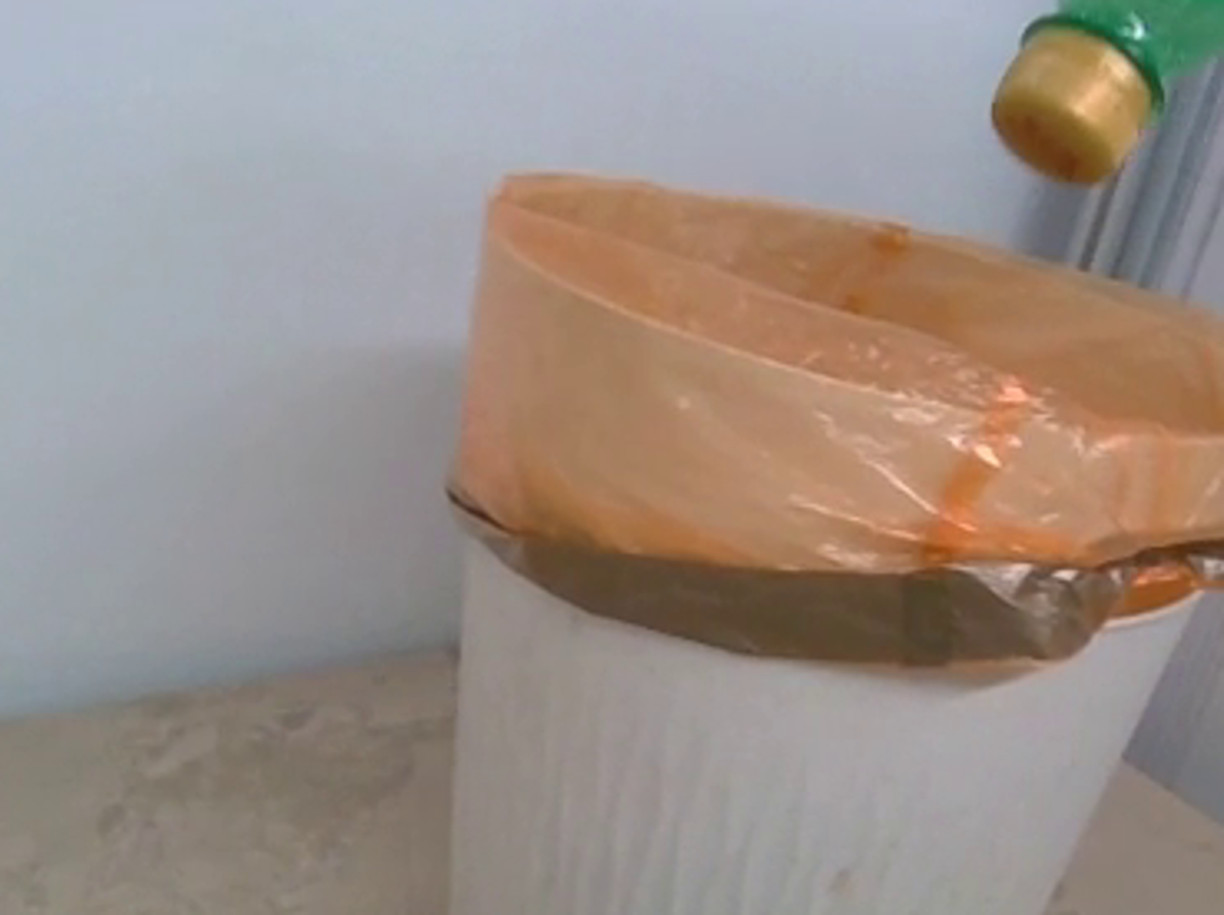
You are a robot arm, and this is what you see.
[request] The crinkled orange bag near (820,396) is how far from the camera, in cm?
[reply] Around 30.8cm.
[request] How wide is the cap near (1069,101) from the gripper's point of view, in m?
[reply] I'd say 0.024m.
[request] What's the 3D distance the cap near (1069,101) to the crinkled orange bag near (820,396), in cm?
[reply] roughly 11.2cm
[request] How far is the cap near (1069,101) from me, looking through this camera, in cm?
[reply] Its depth is about 20.4cm.
